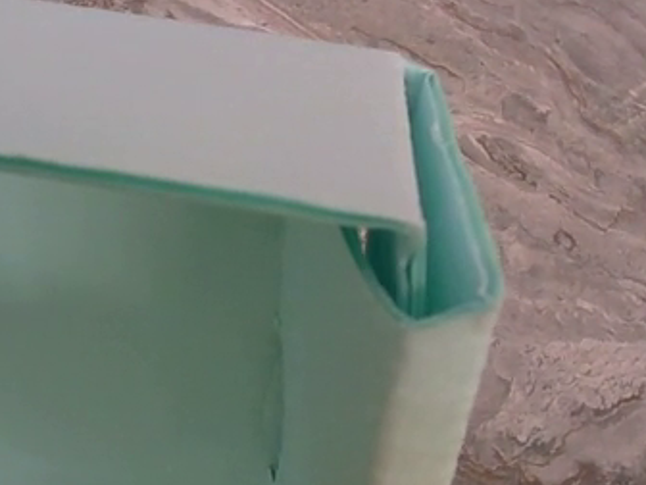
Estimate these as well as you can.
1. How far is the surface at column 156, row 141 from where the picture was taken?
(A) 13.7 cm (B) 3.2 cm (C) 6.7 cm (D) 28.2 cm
C
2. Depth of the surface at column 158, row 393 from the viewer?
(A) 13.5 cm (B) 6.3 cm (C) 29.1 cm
A
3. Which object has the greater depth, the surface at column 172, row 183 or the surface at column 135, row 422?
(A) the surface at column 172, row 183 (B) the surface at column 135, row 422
B
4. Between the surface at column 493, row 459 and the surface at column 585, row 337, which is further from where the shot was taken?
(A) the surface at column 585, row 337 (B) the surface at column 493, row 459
A
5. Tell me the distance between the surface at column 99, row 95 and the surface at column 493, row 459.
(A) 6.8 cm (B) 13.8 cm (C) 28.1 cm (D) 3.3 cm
C
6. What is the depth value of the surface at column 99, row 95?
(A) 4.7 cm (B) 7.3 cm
B
